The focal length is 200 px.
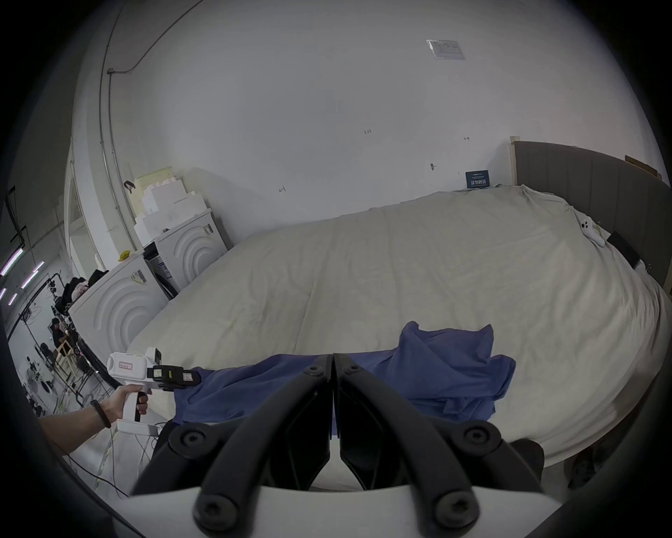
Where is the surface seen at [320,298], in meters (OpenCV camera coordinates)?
(-0.040, 0.074, 0.509)

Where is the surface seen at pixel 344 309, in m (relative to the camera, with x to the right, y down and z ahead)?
(0.020, 0.092, 0.450)

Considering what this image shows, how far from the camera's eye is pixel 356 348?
34.9cm

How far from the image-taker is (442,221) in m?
0.688

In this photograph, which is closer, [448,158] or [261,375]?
[261,375]

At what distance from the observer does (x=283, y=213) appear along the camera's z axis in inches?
52.97

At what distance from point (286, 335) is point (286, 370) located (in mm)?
121

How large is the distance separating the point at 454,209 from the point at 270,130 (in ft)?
3.901

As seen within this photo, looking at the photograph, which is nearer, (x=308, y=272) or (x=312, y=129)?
(x=308, y=272)

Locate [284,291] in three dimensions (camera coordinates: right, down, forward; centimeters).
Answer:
(-15.6, 6.7, 58.6)

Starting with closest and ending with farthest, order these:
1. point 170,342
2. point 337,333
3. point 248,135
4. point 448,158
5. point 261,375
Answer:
1. point 261,375
2. point 337,333
3. point 170,342
4. point 448,158
5. point 248,135

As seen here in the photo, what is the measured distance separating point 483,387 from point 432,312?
7.71 inches

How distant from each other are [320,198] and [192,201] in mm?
969

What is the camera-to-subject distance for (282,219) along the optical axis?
4.498 feet

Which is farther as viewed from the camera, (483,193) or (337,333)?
(483,193)

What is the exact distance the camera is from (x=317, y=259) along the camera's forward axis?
70.7 centimetres

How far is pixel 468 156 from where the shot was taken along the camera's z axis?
932 mm

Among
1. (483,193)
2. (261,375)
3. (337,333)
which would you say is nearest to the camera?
(261,375)

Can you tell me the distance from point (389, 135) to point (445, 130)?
0.357 m

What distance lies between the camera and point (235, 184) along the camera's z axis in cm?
127.7

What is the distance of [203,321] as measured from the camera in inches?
22.31

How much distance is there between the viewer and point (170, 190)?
977 millimetres

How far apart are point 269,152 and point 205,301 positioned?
101.9cm
